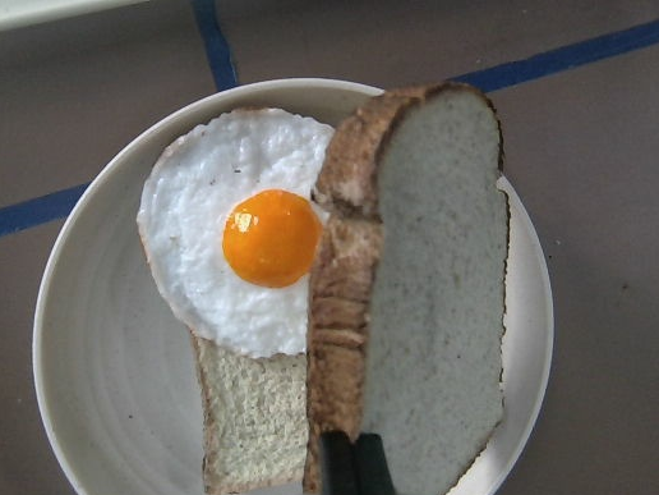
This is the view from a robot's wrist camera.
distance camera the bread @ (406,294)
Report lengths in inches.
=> 5.9 in.
